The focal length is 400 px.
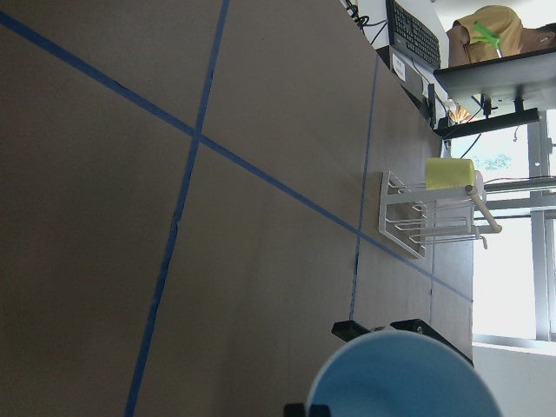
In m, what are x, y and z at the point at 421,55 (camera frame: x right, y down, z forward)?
(0.480, -0.522, 1.354)

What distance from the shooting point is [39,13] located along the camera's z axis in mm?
331

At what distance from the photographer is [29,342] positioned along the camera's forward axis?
0.308 m

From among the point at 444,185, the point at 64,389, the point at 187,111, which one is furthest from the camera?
the point at 444,185

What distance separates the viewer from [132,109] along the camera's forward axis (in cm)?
39.2

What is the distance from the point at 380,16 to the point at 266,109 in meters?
0.789

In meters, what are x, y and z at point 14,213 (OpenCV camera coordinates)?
(-0.201, 0.002, 0.307)

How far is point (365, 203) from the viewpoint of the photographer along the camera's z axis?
770 millimetres

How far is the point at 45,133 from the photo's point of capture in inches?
12.92

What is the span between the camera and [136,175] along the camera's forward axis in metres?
0.391

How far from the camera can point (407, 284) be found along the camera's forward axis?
90.3 cm

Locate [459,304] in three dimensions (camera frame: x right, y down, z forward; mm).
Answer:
(539, 279, 1204)

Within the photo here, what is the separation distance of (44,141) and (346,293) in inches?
20.16

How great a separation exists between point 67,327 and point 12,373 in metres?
0.048

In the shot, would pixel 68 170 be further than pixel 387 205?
No

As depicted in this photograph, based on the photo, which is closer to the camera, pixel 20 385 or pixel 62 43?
pixel 20 385

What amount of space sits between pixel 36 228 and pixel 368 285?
22.87 inches

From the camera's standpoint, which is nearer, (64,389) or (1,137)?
(1,137)

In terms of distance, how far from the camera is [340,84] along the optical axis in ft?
2.379

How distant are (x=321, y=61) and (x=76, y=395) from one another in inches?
22.88

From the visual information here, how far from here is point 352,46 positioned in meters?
0.773

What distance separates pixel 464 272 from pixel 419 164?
0.462 metres

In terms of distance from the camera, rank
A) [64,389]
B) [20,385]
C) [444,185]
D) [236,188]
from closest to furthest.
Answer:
[20,385] < [64,389] < [236,188] < [444,185]
